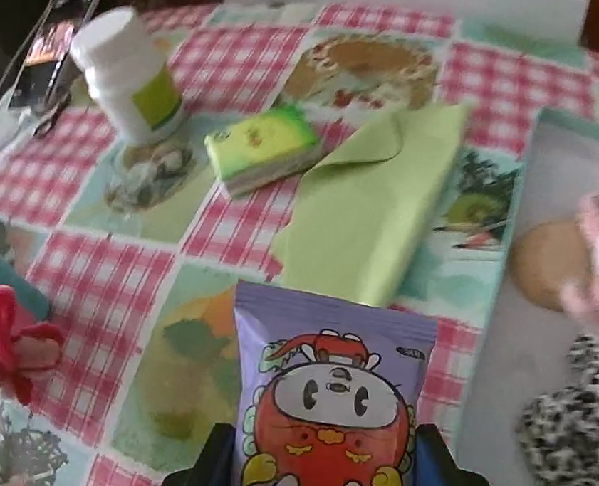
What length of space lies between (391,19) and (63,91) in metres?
0.33

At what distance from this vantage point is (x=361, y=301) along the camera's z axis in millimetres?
212

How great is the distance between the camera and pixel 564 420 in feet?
0.46

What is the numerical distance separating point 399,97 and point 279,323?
234 mm

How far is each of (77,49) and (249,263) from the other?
18.8 centimetres

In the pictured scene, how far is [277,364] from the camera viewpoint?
0.349 feet

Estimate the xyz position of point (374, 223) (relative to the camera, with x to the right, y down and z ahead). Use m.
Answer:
(0.041, -0.011, 0.240)

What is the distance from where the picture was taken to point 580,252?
0.618 feet

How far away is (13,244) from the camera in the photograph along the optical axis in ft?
0.97

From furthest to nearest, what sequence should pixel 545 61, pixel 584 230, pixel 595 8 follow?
pixel 595 8 → pixel 545 61 → pixel 584 230

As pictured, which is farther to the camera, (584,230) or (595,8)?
(595,8)

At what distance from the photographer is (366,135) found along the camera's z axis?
0.889 ft

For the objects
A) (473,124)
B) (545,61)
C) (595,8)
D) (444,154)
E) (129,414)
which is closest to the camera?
(129,414)

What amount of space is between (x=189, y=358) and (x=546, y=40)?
1.262ft

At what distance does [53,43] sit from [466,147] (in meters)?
0.44

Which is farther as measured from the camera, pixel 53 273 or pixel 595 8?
pixel 595 8

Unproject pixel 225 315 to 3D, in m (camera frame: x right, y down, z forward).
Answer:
(-0.039, 0.038, 0.226)

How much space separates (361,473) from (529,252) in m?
0.15

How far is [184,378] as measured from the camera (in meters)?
0.21

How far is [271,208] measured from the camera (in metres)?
0.26

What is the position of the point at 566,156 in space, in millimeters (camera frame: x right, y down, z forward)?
(170, -63, 244)

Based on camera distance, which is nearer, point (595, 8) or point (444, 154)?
point (444, 154)

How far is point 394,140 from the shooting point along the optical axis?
10.58 inches
